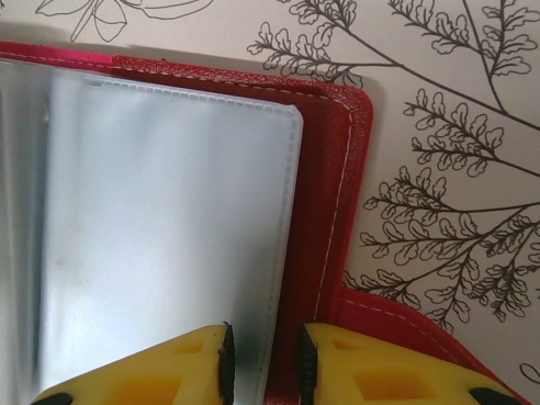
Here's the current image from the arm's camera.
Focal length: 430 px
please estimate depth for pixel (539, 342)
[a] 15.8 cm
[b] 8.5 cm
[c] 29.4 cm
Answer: b
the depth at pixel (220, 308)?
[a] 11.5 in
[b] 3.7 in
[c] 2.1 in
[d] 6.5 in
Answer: b
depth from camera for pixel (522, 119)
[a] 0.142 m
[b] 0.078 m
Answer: b
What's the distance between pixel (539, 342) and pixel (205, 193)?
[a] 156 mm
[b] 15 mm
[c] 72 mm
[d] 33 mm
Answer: c
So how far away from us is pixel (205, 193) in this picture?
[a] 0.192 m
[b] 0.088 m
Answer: b
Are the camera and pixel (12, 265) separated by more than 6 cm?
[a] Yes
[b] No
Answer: a
